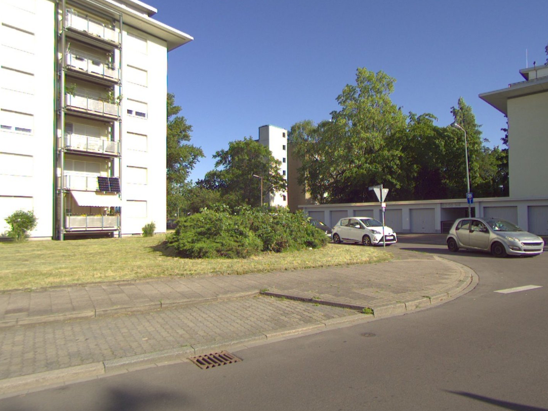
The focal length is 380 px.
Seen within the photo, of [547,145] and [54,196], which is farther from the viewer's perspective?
[547,145]

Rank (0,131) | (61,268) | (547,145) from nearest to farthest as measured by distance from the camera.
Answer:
(61,268)
(0,131)
(547,145)

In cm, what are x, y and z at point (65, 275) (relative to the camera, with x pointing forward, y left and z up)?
(777, 434, -141)

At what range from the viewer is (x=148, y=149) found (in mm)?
33071

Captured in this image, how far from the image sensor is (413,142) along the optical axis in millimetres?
40794

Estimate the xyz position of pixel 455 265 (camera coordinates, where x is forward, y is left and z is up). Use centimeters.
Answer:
(1134, -537, -170)

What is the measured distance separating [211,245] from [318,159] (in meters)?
45.3

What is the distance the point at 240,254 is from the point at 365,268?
397cm

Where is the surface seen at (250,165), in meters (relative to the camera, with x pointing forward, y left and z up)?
(62.45, 3.97, 6.35)

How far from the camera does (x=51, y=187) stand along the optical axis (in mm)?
26930

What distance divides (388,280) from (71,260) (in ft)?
26.9

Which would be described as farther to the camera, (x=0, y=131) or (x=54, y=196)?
(x=54, y=196)

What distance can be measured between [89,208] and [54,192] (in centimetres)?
304

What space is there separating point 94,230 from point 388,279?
26989 mm

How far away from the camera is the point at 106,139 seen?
3027 cm

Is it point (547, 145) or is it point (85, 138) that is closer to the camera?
point (85, 138)

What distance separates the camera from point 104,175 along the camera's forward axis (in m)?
27.9

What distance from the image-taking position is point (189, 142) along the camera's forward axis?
7368cm

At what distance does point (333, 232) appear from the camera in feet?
72.6

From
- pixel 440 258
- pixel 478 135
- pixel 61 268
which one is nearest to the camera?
pixel 61 268

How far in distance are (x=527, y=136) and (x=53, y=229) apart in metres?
39.5

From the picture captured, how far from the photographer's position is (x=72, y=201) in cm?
2852

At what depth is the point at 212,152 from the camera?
66.1 meters
